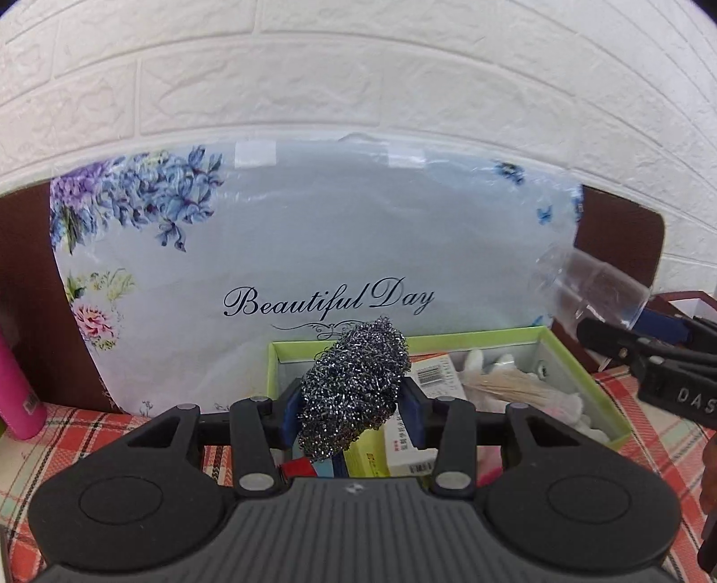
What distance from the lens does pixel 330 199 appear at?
229 mm

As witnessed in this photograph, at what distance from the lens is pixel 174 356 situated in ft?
0.877

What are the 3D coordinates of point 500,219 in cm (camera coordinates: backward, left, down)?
(-25.6, -12.4, -7.1)

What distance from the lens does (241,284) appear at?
24.7cm

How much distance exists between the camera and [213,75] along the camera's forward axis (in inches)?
7.44

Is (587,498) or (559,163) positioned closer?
(587,498)

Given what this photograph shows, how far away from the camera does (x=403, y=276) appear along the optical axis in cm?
26.6

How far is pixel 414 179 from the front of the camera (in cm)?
23.1

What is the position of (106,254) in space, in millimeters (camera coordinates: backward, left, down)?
(-211, 198, -39)

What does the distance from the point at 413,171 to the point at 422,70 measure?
0.089 metres

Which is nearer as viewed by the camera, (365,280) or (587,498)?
(587,498)

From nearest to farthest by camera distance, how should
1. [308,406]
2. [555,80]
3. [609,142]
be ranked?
[308,406]
[555,80]
[609,142]

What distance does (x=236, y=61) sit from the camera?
7.38 inches

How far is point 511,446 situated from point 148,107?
0.983 feet

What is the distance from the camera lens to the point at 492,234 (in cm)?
26.1

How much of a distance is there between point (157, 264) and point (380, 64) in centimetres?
23.0

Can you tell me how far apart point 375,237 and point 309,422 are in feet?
0.527

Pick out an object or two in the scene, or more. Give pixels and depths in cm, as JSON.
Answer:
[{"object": "floral board", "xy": [314, 269], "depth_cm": 25.1}]
